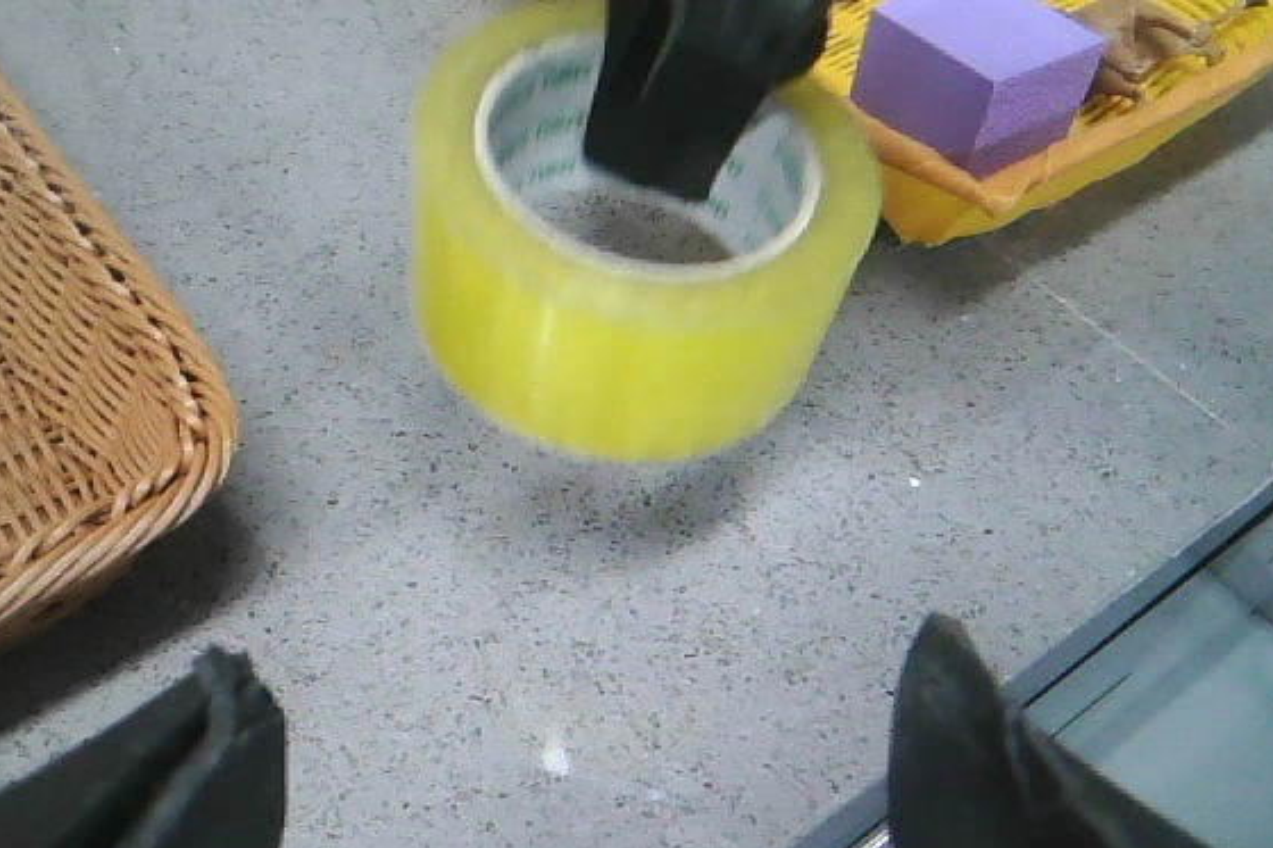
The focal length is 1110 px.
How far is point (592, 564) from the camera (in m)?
0.337
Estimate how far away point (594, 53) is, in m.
0.281
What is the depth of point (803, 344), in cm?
26.8
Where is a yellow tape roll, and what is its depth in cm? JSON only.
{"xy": [608, 353], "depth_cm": 24.7}
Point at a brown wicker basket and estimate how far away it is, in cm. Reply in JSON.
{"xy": [62, 414], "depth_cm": 33.9}
